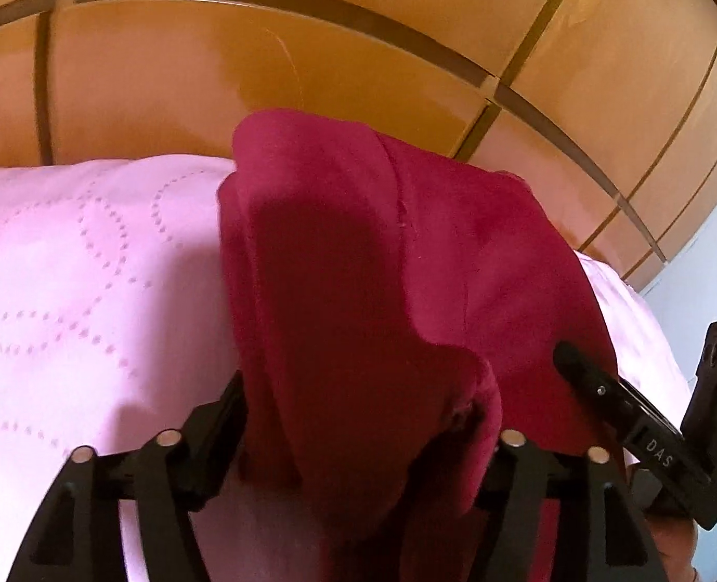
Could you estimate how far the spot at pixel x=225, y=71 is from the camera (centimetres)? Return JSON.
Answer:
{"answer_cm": 17.7}
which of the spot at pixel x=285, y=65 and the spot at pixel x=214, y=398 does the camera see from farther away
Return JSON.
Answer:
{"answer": "spot at pixel x=285, y=65"}
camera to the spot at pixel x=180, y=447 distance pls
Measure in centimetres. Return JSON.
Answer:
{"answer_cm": 6.9}
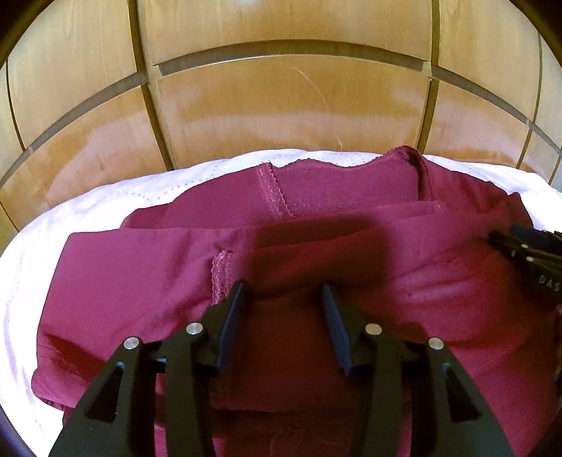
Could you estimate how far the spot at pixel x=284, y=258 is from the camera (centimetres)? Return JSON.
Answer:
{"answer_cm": 12.5}
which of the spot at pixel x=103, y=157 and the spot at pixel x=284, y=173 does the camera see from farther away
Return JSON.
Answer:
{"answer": "spot at pixel x=103, y=157"}
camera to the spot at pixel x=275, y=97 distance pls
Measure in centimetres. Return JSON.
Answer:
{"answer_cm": 26.6}
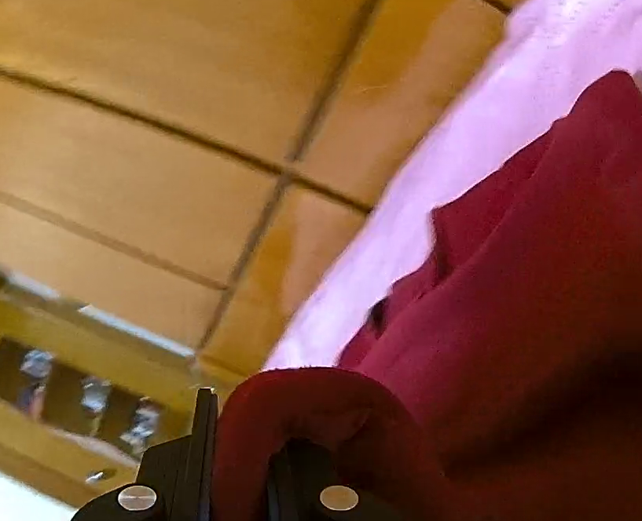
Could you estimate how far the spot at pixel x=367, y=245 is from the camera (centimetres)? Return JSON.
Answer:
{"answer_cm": 62.7}
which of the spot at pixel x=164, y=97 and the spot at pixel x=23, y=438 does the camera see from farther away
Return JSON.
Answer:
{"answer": "spot at pixel x=23, y=438"}
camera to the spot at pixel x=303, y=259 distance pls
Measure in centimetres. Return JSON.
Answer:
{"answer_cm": 88.2}
